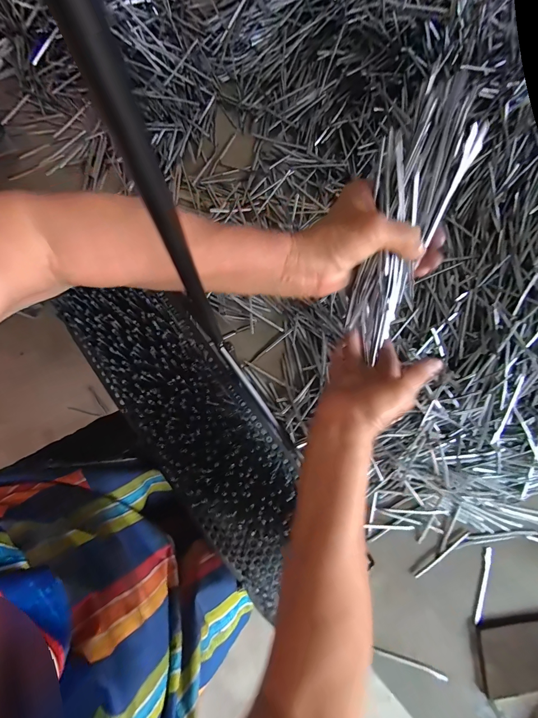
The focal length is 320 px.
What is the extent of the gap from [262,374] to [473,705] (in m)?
0.521

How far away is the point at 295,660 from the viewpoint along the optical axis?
0.233m

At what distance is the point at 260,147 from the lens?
59.3cm

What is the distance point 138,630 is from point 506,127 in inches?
32.05

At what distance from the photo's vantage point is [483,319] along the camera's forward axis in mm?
487

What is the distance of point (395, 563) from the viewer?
1.545 ft

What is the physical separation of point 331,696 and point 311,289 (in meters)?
0.296

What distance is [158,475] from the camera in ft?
1.668

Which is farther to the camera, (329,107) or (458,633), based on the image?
(329,107)

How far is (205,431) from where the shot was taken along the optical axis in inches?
14.84

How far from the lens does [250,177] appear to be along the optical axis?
580mm

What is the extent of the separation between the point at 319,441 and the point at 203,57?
0.740 m

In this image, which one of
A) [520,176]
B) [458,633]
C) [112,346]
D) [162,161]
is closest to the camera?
[112,346]

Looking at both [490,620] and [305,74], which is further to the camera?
[305,74]

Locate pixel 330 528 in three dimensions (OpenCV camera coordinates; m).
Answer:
(0.052, 0.141, 0.269)

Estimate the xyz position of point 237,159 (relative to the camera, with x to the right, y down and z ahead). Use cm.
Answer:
(-5.8, -36.7, 59.1)

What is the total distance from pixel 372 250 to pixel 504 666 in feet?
1.878

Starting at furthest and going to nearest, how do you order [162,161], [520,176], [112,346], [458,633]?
1. [162,161]
2. [520,176]
3. [458,633]
4. [112,346]

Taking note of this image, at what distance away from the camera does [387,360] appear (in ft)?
1.179

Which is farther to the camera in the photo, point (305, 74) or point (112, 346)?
point (305, 74)

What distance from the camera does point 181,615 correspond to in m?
0.417

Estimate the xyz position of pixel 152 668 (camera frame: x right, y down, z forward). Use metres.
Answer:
(-0.124, 0.330, 0.343)

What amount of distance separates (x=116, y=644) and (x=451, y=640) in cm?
43.0
